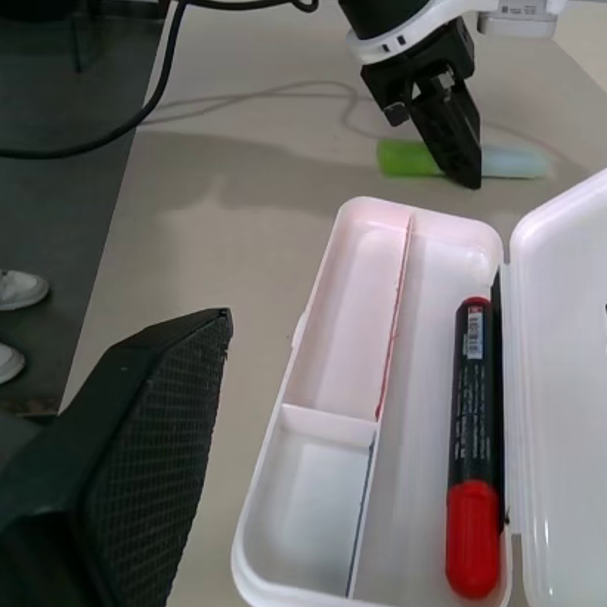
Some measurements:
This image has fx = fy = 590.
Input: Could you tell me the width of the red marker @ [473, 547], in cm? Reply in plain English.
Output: Approximately 1.8 centimetres.
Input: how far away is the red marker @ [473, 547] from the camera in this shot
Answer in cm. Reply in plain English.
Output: I'd say 20.6 centimetres.
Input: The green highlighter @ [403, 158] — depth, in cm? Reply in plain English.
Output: 38.0 centimetres, roughly.
